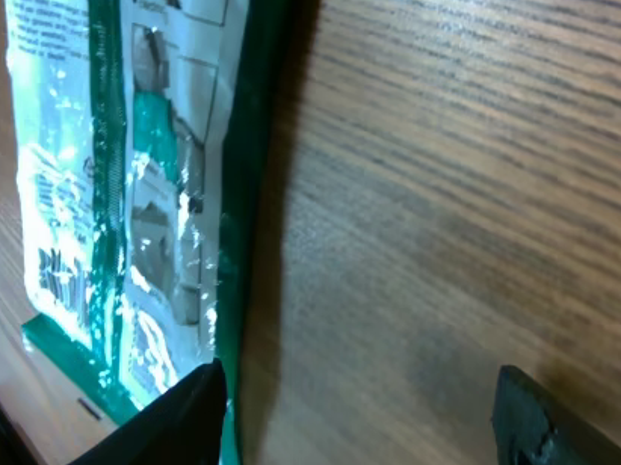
How far does the packet at (144, 15) sit to either side of the jaws (m)? A rough figure will do. Positive means right. Answer: -0.06
How far vertically does the packet at (144, 15) sit from the gripper's forward line, in the gripper's own frame (m)? A rough figure will do. Positive means down. Answer: -0.06
What's the range from the camera to the packet at (144, 15) (m)? A rough figure will do. Answer: 0.13
